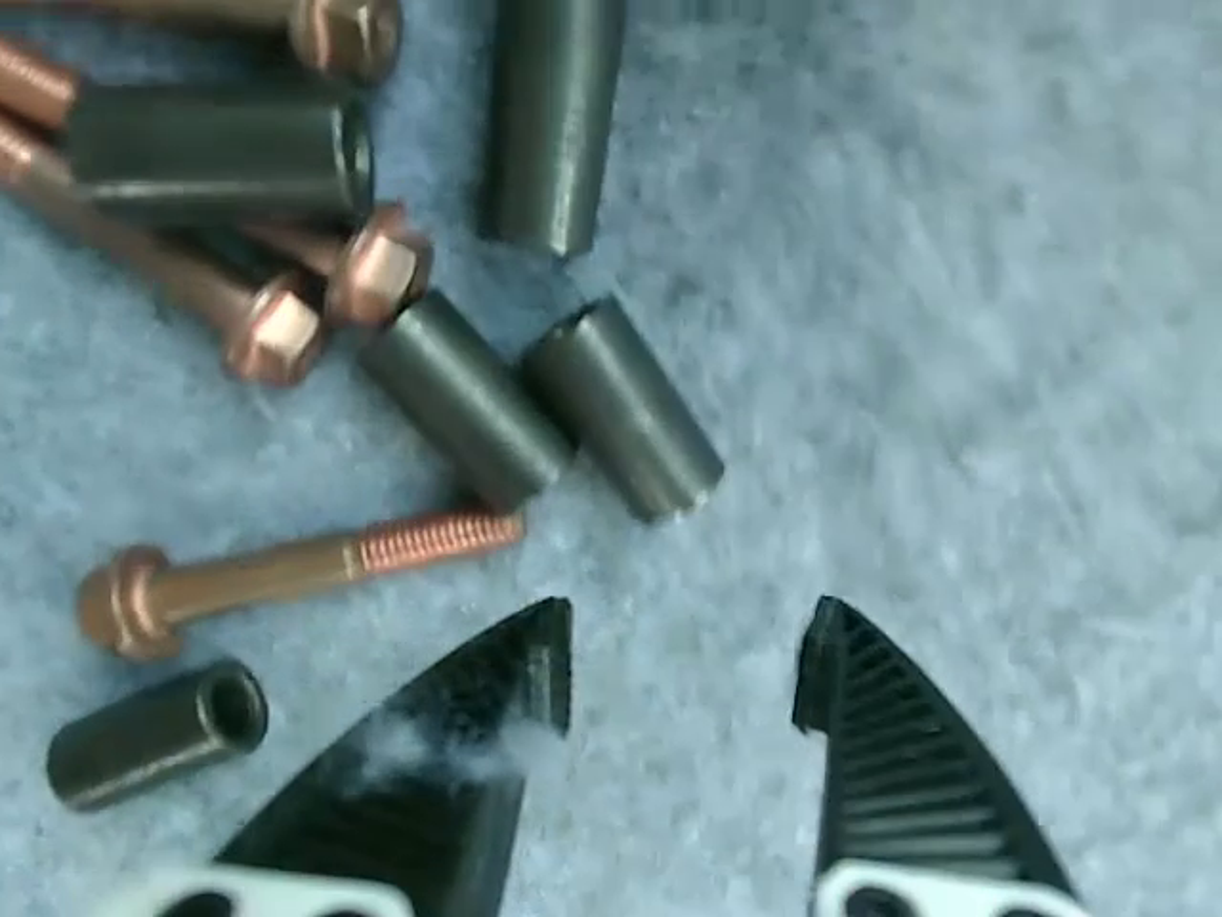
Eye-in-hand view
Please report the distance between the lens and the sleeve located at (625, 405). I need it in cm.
13.1 cm
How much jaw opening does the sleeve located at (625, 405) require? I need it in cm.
1.7 cm
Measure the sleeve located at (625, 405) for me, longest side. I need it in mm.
35 mm
